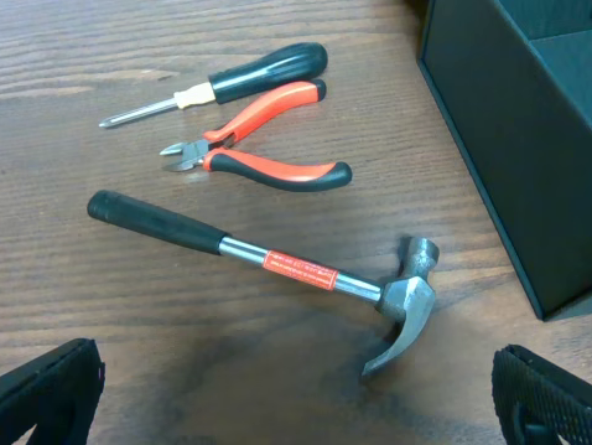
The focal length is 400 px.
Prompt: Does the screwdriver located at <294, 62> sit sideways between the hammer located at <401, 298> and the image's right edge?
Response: no

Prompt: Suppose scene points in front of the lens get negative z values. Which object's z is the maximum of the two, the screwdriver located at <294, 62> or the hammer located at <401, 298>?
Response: the hammer

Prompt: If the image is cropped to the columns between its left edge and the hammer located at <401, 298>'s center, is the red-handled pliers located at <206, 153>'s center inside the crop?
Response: yes

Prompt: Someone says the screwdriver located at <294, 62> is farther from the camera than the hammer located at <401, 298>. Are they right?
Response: yes

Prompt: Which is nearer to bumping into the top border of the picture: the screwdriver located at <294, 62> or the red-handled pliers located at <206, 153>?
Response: the screwdriver

